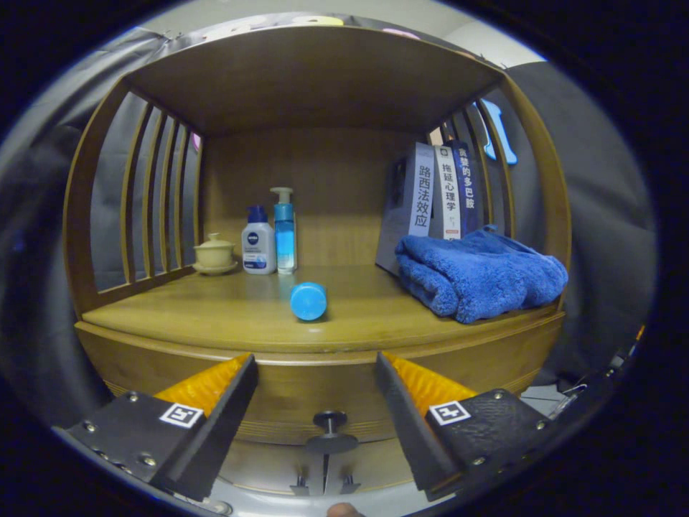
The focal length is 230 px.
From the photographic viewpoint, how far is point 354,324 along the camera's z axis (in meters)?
0.20

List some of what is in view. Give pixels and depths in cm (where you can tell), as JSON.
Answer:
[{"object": "pump bottle", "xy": [284, 229], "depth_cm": 43.4}, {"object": "knob", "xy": [330, 424]}, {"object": "lidded cup", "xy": [214, 252], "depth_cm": 39.6}, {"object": "blue cylinder", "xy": [308, 301], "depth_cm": 19.5}, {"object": "cabinet", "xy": [315, 388], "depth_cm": 14.4}, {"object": "folded blue towel", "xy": [479, 276], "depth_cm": 17.9}]

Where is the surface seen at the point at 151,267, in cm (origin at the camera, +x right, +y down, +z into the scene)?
(-31.4, 1.3, 28.9)

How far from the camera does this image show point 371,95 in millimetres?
339

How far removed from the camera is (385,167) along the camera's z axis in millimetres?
518

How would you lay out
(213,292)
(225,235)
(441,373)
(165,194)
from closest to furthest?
(441,373) → (213,292) → (165,194) → (225,235)

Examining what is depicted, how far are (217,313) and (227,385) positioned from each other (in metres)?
0.14

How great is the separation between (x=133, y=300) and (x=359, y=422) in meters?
0.31

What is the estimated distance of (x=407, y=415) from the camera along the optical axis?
0.08 meters

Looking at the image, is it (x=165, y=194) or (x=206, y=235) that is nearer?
(x=165, y=194)

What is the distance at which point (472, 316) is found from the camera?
0.17m

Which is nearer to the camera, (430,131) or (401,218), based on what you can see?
(401,218)

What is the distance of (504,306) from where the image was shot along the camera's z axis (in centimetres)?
17.3

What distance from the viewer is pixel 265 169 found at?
0.48 m

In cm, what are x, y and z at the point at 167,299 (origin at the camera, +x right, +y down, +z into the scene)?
(-22.4, 5.9, 23.3)

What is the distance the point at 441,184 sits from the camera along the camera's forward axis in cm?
35.1

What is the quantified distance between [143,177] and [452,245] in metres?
0.49

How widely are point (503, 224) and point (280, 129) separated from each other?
1.706ft
